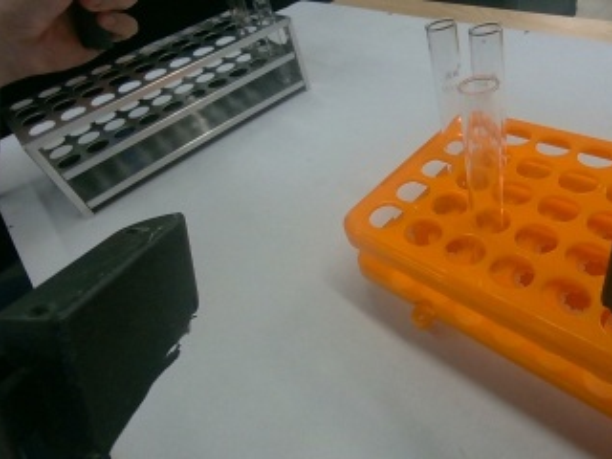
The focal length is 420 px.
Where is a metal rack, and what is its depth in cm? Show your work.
Position in the image: (192, 102)
Edges: (39, 165), (296, 52)
Size in pixels = √((296 − 39)² + (165 − 52)²) = 281 px
Physical size ≈ 23.9 cm
Distance = focal length × physical size ÷ size in pixels = 420 × 23.9 ÷ 281 = 35.7 cm
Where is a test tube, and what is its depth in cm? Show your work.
Position in the image: (486, 159)
Edges: (465, 151), (501, 149)
Size in pixels = √((501 − 465)² + (151 − 149)²) = 36 px
Physical size ≈ 1.5 cm
Distance = focal length × physical size ÷ size in pixels = 420 × 1.5 ÷ 36 = 17.5 cm
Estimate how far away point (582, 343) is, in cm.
14.8
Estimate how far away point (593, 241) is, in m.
0.175
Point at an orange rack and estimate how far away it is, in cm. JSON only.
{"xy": [502, 278], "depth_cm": 17.5}
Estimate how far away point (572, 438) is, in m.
0.168
